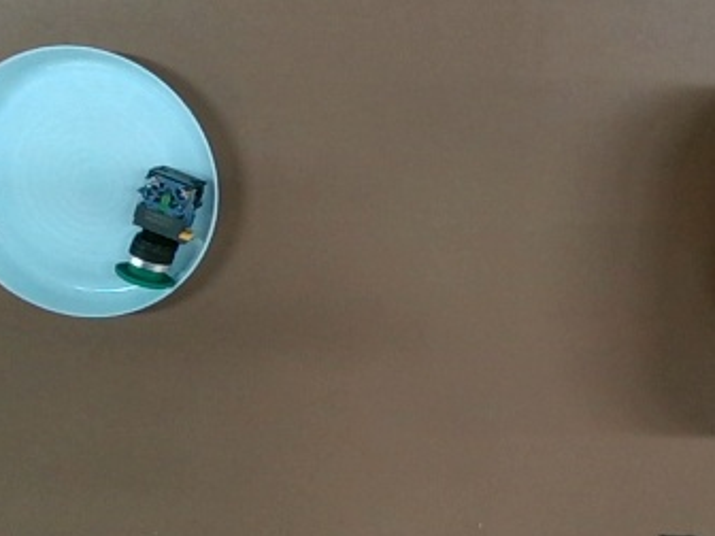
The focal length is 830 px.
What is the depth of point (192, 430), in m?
0.616
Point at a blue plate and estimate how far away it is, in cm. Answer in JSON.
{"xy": [54, 139], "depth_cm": 56.4}
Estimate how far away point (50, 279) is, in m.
0.584
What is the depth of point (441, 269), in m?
0.588
